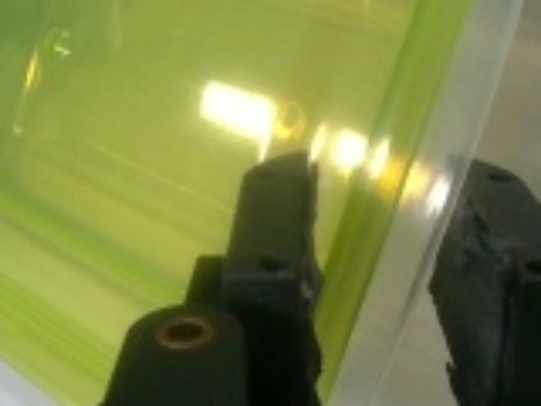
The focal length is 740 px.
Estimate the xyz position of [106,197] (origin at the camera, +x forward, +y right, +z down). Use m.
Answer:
(0.169, -0.037, -0.001)

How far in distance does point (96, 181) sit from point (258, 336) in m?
0.104

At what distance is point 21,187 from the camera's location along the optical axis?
17.8 cm

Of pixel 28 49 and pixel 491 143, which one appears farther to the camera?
pixel 28 49

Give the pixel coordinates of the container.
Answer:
(147, 35)

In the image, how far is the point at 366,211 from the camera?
3.66 inches

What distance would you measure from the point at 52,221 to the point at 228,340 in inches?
4.54

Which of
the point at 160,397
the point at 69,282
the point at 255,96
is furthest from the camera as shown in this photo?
the point at 69,282

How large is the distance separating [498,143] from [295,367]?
0.092m

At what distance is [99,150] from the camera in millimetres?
168

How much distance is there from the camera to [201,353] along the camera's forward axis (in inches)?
2.65

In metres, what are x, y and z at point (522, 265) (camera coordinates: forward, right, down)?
(0.071, 0.025, 0.006)

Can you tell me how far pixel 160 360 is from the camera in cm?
6.7

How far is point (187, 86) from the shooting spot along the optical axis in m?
0.153

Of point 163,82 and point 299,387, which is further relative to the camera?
point 163,82

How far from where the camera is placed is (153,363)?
0.218 feet

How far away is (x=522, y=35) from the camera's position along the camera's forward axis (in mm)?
155

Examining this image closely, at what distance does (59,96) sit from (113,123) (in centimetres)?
1.6
